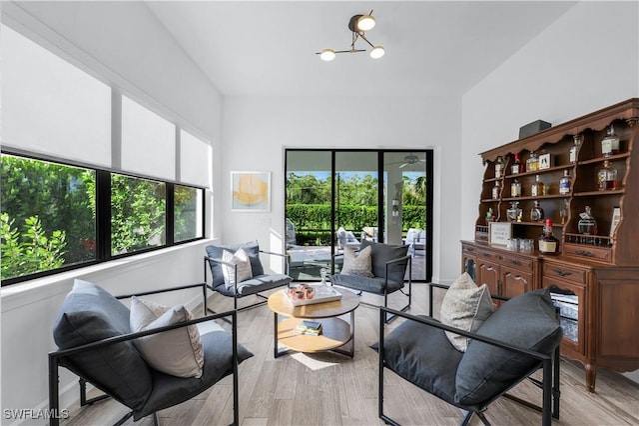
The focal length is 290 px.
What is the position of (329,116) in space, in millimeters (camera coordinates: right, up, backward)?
(170, 1564, -4633)

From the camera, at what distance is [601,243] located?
84.8 inches

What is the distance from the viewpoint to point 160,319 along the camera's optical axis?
4.80 ft

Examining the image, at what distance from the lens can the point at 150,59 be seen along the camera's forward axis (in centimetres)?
266

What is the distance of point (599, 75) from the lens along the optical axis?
2.45 meters

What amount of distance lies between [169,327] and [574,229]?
3.07 m

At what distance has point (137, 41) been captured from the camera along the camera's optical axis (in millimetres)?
2475

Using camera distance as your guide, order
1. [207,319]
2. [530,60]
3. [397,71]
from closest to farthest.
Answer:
[207,319], [530,60], [397,71]

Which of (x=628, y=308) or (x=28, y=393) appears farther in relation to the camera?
(x=628, y=308)

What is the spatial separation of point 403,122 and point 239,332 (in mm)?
3884

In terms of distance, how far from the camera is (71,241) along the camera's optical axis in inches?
78.4

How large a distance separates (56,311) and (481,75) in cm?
509

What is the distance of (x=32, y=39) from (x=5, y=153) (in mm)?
646

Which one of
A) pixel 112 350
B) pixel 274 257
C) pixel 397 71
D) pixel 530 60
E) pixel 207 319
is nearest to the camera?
pixel 112 350

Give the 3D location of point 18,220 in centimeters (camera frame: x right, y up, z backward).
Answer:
(-175, -4, -166)

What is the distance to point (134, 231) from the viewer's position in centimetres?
269

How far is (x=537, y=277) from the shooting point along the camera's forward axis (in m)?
2.48

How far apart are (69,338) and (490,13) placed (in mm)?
3885

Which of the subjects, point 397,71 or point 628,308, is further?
point 397,71

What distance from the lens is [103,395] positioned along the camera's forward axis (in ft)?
6.41

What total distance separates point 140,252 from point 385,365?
2.40 metres

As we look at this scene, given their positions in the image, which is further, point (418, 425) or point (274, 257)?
point (274, 257)

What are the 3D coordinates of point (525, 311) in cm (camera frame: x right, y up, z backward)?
(104, -50, -144)
